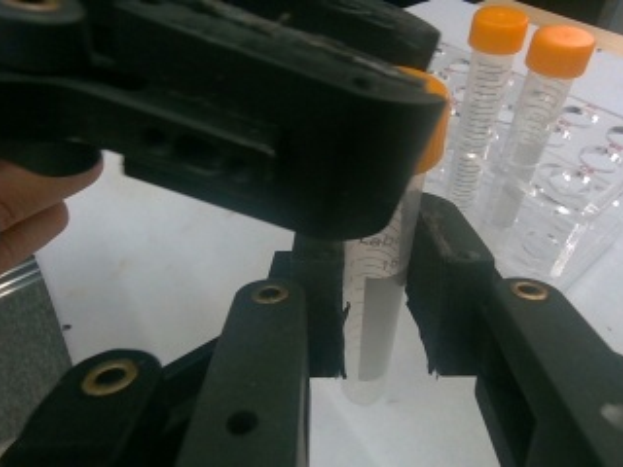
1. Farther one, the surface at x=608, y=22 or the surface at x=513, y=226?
The surface at x=608, y=22
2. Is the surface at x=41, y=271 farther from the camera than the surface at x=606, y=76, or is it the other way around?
The surface at x=606, y=76
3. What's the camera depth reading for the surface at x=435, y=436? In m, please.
0.168 metres
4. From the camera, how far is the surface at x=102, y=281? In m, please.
0.239 metres
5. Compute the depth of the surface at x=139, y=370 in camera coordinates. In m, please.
0.057 metres
